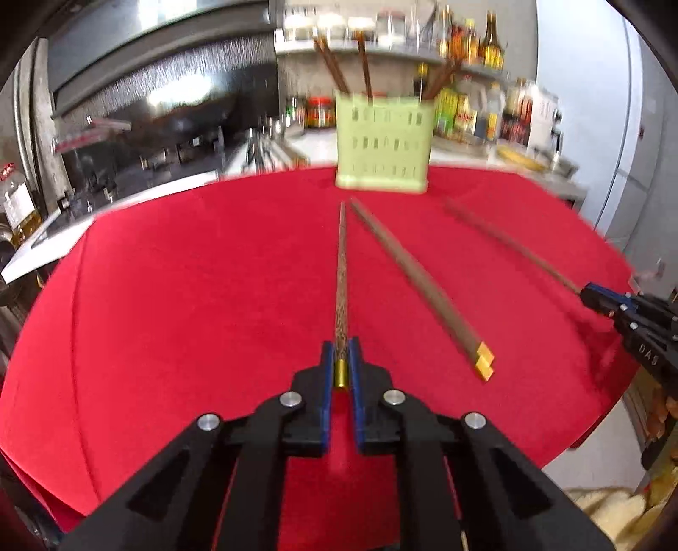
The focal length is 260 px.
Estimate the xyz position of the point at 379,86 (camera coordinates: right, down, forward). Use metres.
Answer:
(0.139, -0.668, 0.681)

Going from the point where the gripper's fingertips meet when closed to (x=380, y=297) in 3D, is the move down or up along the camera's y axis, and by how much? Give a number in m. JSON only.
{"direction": "up", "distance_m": 0.025}

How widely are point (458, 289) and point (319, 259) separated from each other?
0.128 m

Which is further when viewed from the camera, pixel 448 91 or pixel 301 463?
pixel 448 91

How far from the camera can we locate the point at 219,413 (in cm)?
13.5

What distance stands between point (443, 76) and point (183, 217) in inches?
15.38

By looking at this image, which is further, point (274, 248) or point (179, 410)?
point (274, 248)

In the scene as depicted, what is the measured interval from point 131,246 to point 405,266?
34.5cm

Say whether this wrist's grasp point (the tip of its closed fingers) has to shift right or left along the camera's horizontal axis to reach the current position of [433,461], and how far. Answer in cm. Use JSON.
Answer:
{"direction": "right", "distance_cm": 2.3}

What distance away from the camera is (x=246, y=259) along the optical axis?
0.241 metres

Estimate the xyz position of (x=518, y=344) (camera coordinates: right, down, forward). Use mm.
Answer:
(142, 46, 166)

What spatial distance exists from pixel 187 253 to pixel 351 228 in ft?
0.603

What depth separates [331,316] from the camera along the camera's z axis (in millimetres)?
191

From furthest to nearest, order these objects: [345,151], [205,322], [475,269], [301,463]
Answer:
[345,151] > [475,269] > [205,322] > [301,463]

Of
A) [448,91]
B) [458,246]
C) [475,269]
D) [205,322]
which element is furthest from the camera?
[448,91]

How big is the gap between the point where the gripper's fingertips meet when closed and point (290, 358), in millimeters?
49

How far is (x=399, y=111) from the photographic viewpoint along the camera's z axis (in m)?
0.283

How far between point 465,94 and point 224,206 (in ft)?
2.923

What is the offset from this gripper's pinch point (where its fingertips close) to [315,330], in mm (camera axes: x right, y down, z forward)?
(-16, -3, 53)

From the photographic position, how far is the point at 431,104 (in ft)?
0.882

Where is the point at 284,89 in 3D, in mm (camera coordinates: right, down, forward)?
(-172, -623, 644)

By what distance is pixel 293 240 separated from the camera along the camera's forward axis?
26.2 cm

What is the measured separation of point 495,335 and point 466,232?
146mm

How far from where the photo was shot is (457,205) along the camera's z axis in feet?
1.071

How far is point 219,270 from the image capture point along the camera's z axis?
0.230 metres

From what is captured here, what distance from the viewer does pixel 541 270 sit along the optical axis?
23.0 centimetres

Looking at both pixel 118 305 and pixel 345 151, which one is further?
pixel 345 151
